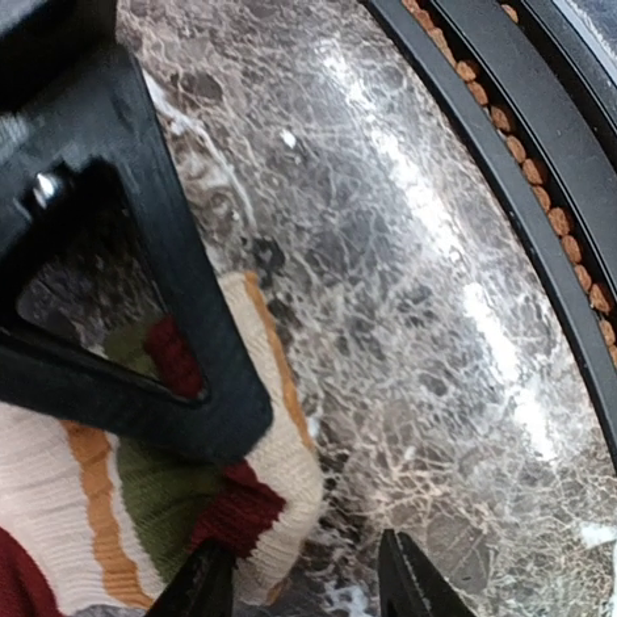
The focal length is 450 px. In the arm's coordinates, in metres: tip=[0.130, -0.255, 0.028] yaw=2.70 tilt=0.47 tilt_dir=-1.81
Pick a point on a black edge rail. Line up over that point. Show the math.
Black edge rail: at (603, 381)
Spot straight below the gripper: (308, 549)
Offset right in the image ≈ 0.080 m
Offset up in the image ≈ 0.036 m
Image right, in the arm's axes = (cos(yaw), sin(yaw)) = (cos(2.70), sin(2.70)) = (-0.904, 0.427)
Image up, in the arm's axes = (-sin(yaw), cos(yaw)) = (-0.427, -0.904)
Move = offset right × image right + offset up × image up = 0.080 × (-0.904, 0.427) + 0.036 × (-0.427, -0.904) = (-0.088, 0.002) m
Target = tip + move = (0.130, -0.255) + (-0.088, 0.002) = (0.042, -0.253) m
Distance to move = √((-0.088)² + 0.002²) = 0.088 m
Lined up already (within 0.02 m)? 0.088 ≥ 0.02, so no
